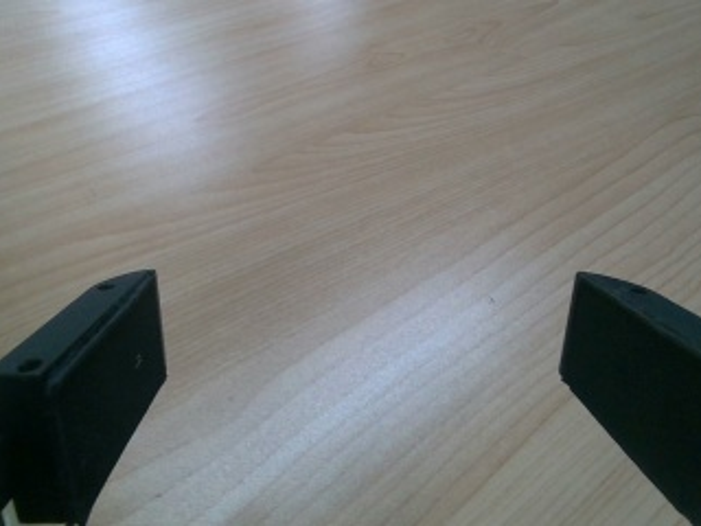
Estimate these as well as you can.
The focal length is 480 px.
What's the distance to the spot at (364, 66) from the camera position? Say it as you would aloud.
three hundred twenty-two millimetres
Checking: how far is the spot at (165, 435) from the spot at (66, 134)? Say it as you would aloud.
one hundred eighty-six millimetres
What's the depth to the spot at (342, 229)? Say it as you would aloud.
two hundred thirty-three millimetres
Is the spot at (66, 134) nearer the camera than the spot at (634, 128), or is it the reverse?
the spot at (66, 134)
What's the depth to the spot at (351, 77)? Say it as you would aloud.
three hundred thirteen millimetres
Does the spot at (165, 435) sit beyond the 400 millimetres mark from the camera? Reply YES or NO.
NO
